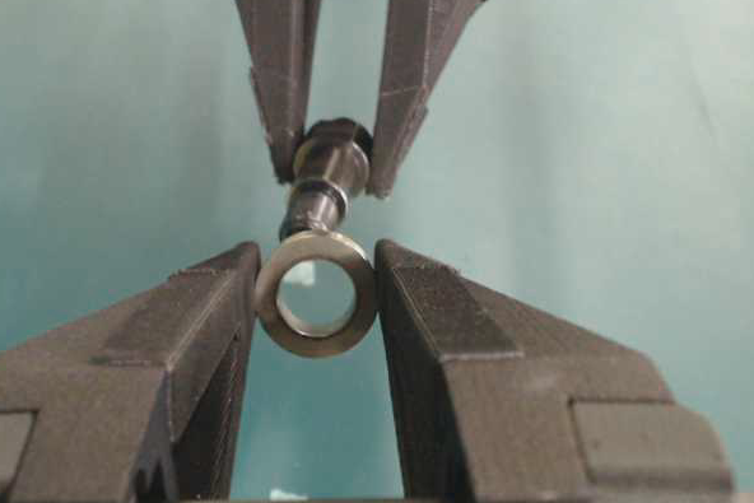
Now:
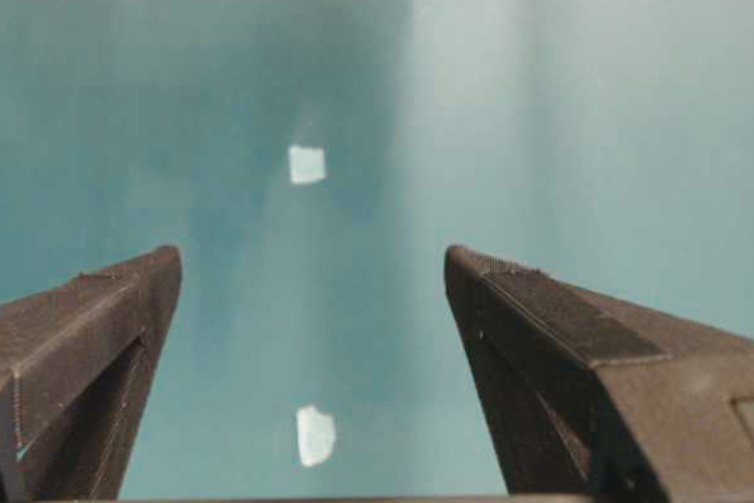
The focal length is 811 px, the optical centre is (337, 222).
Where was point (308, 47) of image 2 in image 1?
[277, 370]
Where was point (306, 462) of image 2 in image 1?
out of view
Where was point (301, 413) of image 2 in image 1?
out of view
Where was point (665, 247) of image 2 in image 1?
out of view
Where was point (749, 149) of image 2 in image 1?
out of view
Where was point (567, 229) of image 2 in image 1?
out of view
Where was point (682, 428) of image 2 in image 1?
on the gripper
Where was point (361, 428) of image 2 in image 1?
out of view
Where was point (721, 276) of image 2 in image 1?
out of view
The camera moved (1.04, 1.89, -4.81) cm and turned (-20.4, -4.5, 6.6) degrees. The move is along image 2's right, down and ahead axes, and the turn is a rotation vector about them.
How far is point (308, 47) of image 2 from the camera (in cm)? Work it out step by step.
Match in image 1: (277, 370)
Lens distortion: small
With the camera's turn undone = (277, 370) rotated by (20.4, 4.5, -6.6) degrees = (342, 81)
Parallax in x = 342 − 308 = 34 px
Pixels from centre = 342 − 337 = 5 px
Depth = (focal length × move right − pixels from centre × move ahead) / parallax = (811 × 1.04 − 5 × (-4.81)) / 34 = (843.44 − (-24.05)) / 34 = 867.49 / 34 = 25.5 cm
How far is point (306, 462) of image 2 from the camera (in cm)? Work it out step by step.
Match in image 1: out of view, so can't triangulate
Depth ≈ 21.8 cm
